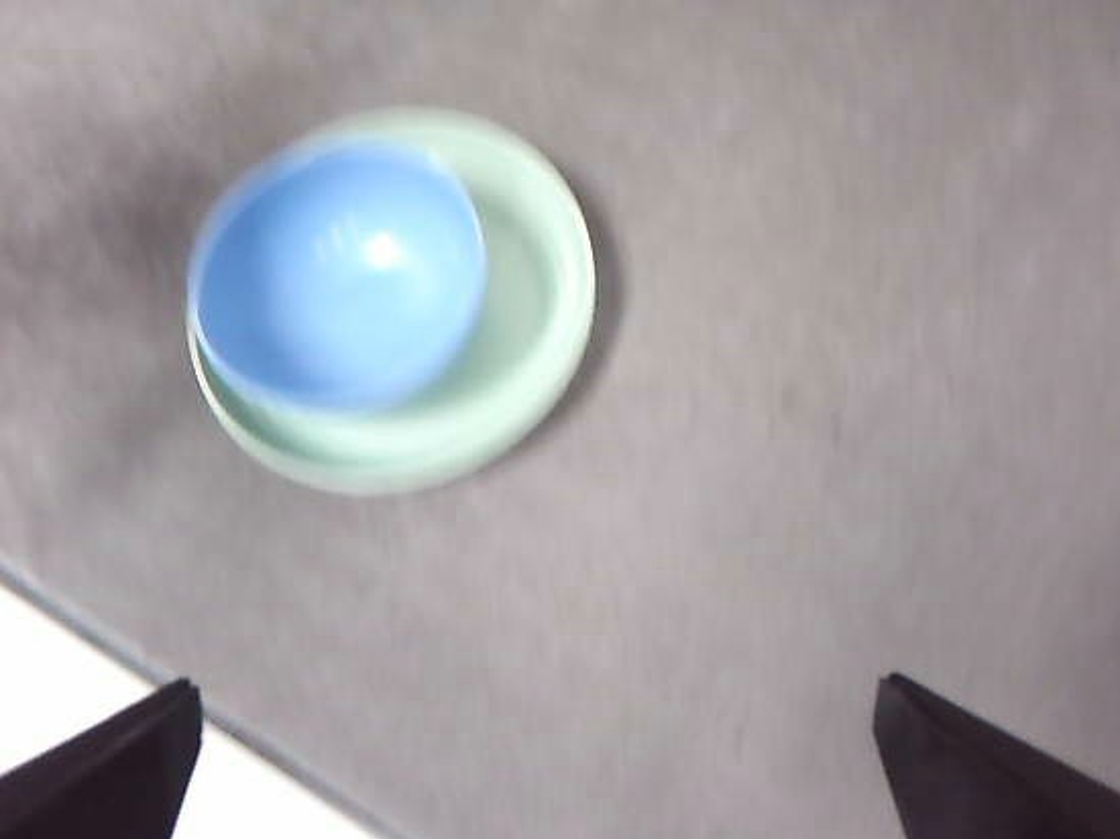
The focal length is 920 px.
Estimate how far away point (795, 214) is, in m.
0.452
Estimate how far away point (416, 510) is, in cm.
43.1
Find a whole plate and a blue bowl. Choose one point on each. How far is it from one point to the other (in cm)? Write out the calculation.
Whole plate: at (510, 377), depth ≈ 44.0 cm
Blue bowl: at (339, 265), depth ≈ 45.9 cm
Gap across the image ≈ 10.4 cm
Depth gap = 45.9 − 44.0 = 1.9 cm
Straight-line distance = √(gap across the image² + depth gap²) = √(10.4² + 1.9²) = 10.6 cm
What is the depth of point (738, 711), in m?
0.383
